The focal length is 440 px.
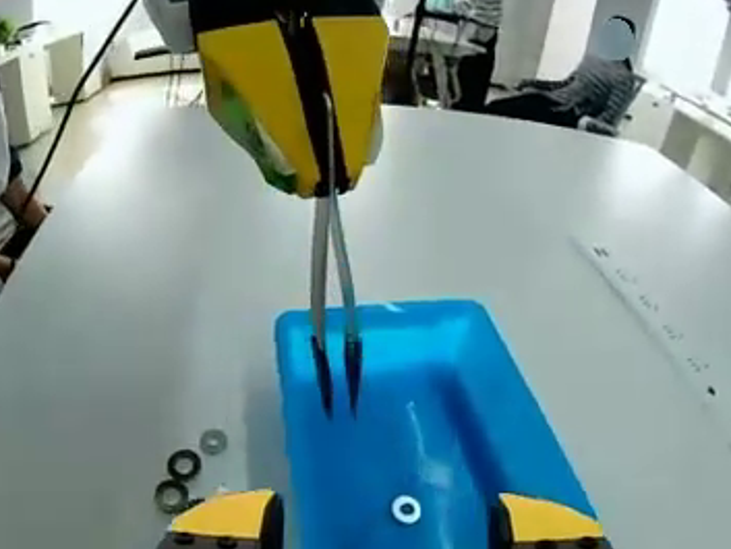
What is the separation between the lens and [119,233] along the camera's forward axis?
37.0cm

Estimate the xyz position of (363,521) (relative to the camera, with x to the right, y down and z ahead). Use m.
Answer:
(-0.002, 0.120, 0.191)

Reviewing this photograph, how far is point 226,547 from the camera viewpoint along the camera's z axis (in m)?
0.08

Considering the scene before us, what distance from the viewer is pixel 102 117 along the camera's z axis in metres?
2.83

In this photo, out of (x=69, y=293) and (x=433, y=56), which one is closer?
(x=69, y=293)

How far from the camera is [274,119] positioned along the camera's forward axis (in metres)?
0.09

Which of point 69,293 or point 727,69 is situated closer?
point 69,293

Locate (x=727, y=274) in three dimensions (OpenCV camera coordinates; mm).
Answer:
(492, -9, 447)

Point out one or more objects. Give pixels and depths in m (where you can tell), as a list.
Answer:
- washer (408, 510): 0.197 m
- tweezers (322, 291)
- container (452, 394): 0.259 m

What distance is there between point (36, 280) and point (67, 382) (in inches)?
5.30

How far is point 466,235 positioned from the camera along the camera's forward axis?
42.3 cm

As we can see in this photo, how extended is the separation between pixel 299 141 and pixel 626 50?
246.6 cm

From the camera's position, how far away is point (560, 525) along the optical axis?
7.8cm

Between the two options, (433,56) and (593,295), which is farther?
(433,56)

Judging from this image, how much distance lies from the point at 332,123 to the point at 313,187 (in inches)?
0.63

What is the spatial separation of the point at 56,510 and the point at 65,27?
4.73m

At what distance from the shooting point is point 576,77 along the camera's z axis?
1.97 metres

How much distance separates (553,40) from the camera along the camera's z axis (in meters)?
3.62
